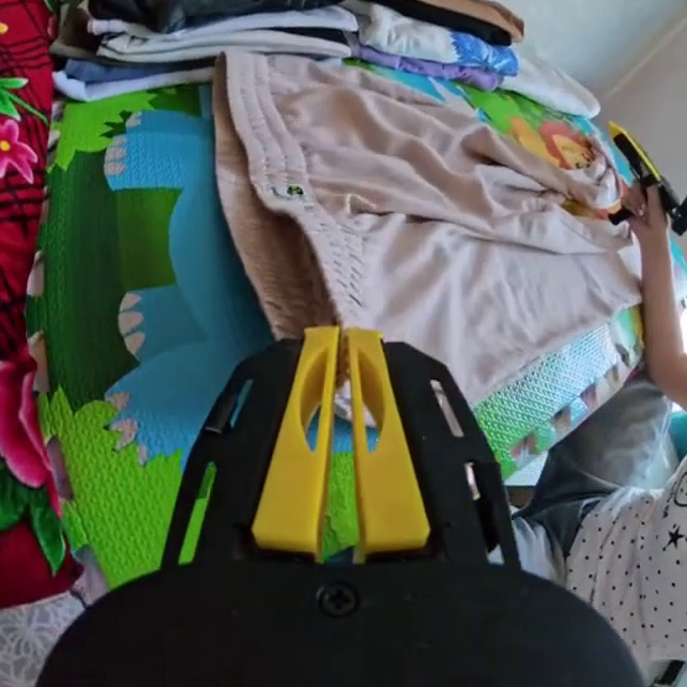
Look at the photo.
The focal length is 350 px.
> If I'm looking through this camera, how far away is point <377, 72>?
A. 110.2 cm
B. 51.0 cm
C. 75.0 cm
D. 34.7 cm
B
> How far back from the lens is point <282, 109>?
A. 72.7 cm
B. 37.1 cm
C. 18.9 cm
D. 142.5 cm
B
> Has point <328, 157> got more than 71 cm of space between it and the camera?
A. Yes
B. No
B
> Please tell me the depth of point <608, 231> as seen from the camera.
A. 55.8 cm
B. 31.0 cm
A
